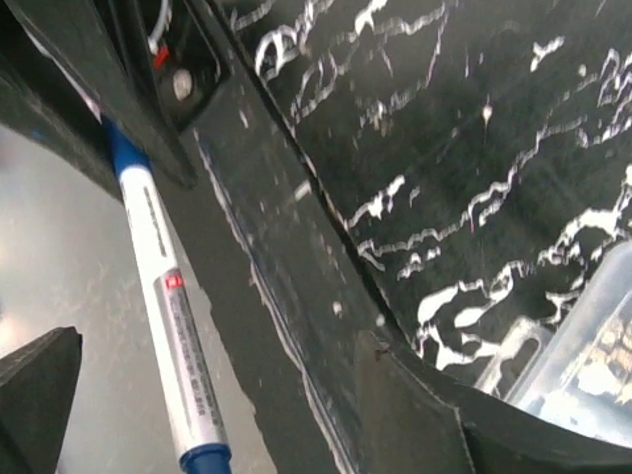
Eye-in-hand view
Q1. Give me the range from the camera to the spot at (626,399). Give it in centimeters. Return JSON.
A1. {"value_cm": 21.3}

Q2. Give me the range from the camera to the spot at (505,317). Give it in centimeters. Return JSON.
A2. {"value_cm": 28.1}

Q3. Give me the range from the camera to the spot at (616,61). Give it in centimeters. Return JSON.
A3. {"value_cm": 26.2}

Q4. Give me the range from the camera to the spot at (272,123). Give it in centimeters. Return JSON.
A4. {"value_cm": 38.3}

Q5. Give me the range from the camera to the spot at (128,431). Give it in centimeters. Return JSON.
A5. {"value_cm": 46.4}

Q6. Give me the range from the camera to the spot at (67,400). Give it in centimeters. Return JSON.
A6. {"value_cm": 13.0}

